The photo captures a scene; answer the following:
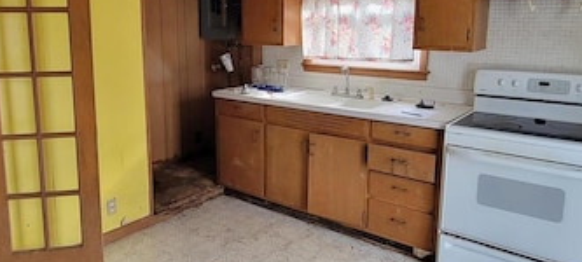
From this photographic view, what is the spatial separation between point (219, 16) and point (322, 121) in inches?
64.1

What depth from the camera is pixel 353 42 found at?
3.39 m

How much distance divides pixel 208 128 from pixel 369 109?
2195mm

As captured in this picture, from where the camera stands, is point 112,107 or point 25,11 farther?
point 112,107

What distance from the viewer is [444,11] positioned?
2.78 meters

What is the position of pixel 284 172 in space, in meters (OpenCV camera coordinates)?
(-0.07, 0.29, 3.37)

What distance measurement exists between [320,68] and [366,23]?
534mm

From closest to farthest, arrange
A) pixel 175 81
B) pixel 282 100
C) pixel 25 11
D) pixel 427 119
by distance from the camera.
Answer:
pixel 25 11, pixel 427 119, pixel 282 100, pixel 175 81

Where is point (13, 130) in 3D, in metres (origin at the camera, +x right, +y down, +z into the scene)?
(-1.51, 0.00, 2.28)

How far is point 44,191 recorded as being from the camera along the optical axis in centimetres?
240

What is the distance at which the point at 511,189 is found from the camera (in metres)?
2.49

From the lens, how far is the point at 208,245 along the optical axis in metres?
2.95

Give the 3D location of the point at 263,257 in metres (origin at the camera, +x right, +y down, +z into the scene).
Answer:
(-0.19, 0.76, 2.84)

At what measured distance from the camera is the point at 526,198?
8.05 ft

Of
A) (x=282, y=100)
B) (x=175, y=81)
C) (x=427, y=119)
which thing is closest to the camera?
(x=427, y=119)

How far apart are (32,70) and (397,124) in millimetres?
2081

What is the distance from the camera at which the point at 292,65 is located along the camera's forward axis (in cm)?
379

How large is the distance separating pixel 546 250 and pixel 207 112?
311cm

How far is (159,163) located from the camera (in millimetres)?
4269

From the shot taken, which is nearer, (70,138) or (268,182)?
(70,138)

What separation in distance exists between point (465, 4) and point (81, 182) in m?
2.39

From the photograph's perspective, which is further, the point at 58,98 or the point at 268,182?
the point at 268,182

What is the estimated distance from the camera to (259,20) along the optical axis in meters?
3.54
